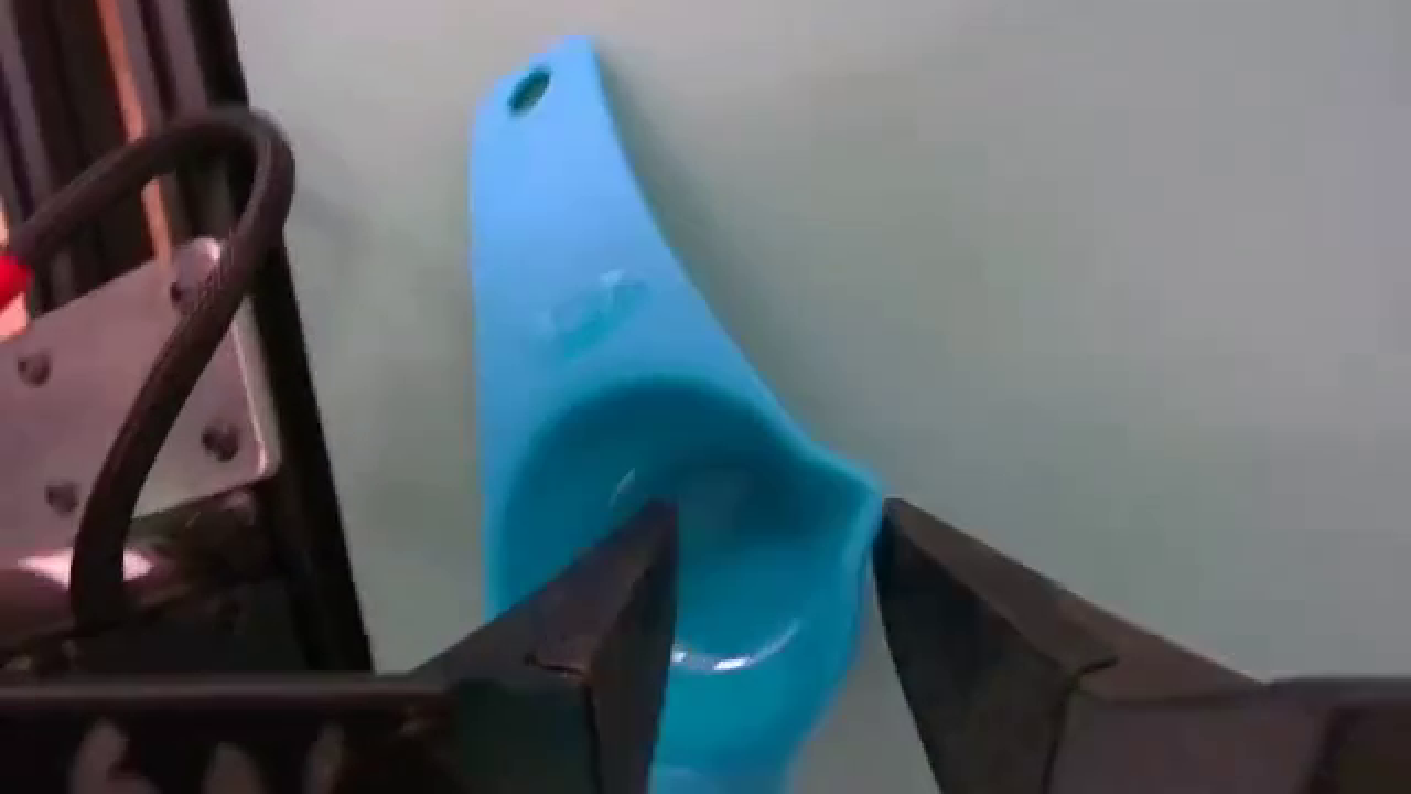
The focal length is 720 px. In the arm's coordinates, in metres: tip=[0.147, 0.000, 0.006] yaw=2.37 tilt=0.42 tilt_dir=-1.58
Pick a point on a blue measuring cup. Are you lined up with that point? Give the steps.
Blue measuring cup: at (640, 442)
Spot straight below the gripper: (786, 519)
Offset right in the picture ≈ -0.025 m
Offset up in the picture ≈ 0.012 m
Picture right, in the arm's axes = (cos(yaw), sin(yaw)) = (cos(2.37), sin(2.37)) = (-0.717, 0.697)
Picture up, in the arm's axes = (-sin(yaw), cos(yaw)) = (-0.697, -0.717)
Move = offset right × picture right + offset up × picture up = -0.025 × (-0.717, 0.697) + 0.012 × (-0.697, -0.717) = (0.010, -0.026) m
Target = tip + move = (0.147, 0.000) + (0.010, -0.026) = (0.157, -0.026) m
Distance to move = √(0.010² + (-0.026)²) = 0.028 m
Lined up (within 0.02 m)? 0.028 ≥ 0.02, so no
